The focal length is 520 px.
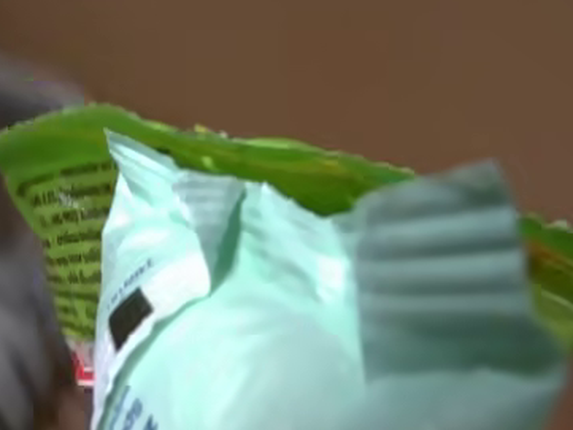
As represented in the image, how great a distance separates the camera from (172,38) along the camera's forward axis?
17.24 inches

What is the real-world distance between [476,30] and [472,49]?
14mm

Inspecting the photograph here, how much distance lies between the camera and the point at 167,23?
0.433 meters

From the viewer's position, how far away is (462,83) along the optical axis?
390mm

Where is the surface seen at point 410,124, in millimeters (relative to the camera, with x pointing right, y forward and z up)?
(99, 412, 72)

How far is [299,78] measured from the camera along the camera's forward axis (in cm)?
42.2

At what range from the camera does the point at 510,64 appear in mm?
377

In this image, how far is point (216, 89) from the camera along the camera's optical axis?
1.463ft

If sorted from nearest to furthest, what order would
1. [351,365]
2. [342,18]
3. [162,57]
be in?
1. [351,365]
2. [342,18]
3. [162,57]

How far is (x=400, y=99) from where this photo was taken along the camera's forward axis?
40.6 centimetres

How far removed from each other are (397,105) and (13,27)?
35.9 centimetres

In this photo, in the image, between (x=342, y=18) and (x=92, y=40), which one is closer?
(x=342, y=18)

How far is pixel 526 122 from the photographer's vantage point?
1.277 ft

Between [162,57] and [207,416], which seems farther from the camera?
[162,57]

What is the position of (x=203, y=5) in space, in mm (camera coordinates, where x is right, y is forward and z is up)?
(-67, 419, 171)

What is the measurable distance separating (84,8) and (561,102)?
39.8 centimetres
